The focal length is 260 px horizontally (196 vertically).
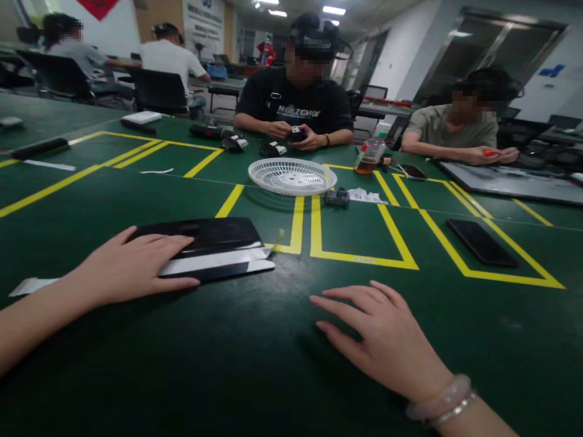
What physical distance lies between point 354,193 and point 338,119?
2.256ft

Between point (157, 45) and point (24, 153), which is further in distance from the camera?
point (157, 45)

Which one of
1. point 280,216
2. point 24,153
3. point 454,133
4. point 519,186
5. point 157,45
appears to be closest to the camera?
point 280,216

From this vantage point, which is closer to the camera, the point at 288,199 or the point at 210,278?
the point at 210,278

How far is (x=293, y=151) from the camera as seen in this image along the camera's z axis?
0.914 metres

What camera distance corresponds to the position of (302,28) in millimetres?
817

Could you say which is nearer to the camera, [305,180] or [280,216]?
[280,216]

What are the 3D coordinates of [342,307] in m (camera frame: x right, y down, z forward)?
(0.055, 0.127, 0.286)

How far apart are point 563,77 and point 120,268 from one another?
6924 millimetres

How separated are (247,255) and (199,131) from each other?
72.0 cm

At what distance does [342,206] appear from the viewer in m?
0.616

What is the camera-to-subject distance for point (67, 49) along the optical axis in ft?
6.301

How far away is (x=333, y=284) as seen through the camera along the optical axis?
40.1cm

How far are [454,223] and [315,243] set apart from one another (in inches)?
14.55

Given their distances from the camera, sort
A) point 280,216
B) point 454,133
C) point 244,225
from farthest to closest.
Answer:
point 454,133, point 280,216, point 244,225

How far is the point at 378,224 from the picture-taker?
57.1 centimetres

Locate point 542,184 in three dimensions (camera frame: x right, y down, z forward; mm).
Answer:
(933, -171, 937)

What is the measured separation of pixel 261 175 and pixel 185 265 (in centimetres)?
35.4

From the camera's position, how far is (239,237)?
454 millimetres

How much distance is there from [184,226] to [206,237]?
46mm

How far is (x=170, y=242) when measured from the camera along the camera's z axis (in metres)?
0.375

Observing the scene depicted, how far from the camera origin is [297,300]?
14.40 inches

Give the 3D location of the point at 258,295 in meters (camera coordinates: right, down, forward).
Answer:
(-0.045, 0.139, 0.365)
